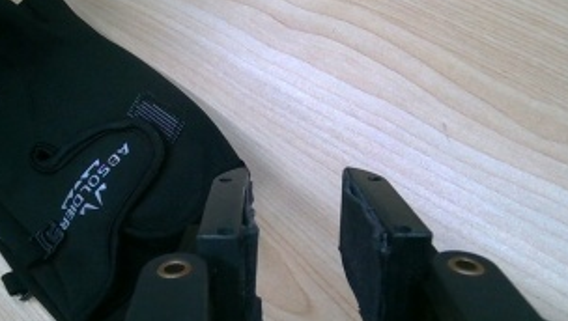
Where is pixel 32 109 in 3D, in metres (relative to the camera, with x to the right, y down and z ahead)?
(-0.114, -0.023, 0.178)

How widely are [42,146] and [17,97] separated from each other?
33mm

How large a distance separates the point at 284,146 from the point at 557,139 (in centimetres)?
12.2

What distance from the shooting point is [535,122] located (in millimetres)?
190

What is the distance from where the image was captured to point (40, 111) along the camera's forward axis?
6.97 inches

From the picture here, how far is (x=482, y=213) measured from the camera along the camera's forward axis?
0.577 ft

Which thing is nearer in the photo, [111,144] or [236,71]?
[111,144]

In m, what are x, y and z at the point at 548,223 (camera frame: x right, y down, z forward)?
(0.109, 0.026, 0.172)

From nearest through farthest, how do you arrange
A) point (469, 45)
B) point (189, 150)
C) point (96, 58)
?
point (189, 150), point (96, 58), point (469, 45)

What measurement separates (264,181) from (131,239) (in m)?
0.064

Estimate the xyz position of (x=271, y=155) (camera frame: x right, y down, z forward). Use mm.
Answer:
(-6, -2, 193)

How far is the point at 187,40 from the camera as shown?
0.734 feet

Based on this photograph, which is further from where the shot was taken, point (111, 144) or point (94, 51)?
point (94, 51)

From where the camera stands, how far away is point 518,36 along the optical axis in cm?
20.9

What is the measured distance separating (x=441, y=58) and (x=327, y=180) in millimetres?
86

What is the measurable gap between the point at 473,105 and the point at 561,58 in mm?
50

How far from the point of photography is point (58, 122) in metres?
0.172

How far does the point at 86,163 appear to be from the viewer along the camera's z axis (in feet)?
0.524

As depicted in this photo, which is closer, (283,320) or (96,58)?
(283,320)

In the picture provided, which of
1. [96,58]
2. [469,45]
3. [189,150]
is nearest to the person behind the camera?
[189,150]

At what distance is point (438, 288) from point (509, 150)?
14.1cm

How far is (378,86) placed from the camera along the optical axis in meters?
0.203

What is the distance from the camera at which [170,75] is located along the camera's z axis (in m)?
0.215
